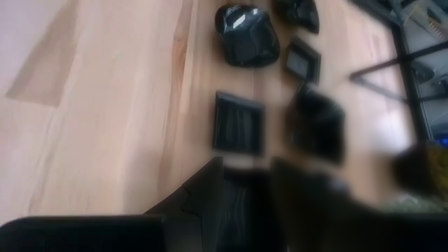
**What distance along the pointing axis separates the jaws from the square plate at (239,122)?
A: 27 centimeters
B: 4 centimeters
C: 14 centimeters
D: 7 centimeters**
C

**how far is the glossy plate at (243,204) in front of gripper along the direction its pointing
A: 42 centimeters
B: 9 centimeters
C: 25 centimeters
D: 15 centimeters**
B

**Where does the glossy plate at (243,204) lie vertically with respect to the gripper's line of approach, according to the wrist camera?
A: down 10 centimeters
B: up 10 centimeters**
A

